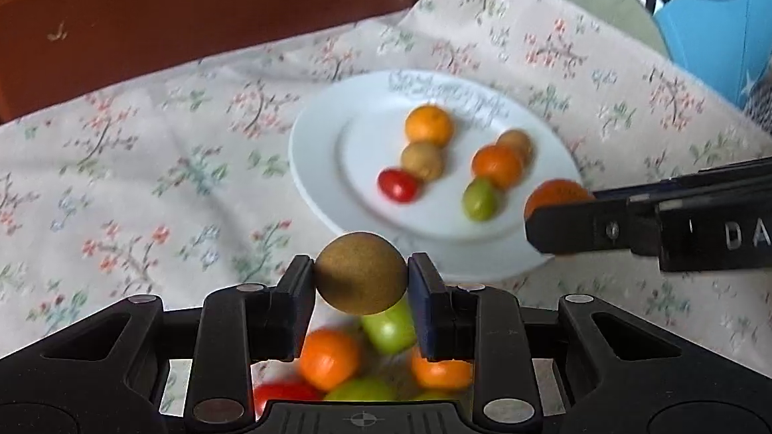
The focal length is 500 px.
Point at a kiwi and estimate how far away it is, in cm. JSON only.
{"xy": [358, 274], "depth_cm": 14.1}
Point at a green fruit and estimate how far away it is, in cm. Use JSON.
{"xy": [480, 196], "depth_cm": 29.5}
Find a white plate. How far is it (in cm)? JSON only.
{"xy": [347, 133], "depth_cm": 35.3}
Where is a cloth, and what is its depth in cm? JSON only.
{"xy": [158, 184], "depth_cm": 29.9}
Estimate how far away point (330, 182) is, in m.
0.308
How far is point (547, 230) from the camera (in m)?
0.172
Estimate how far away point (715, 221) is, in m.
0.104
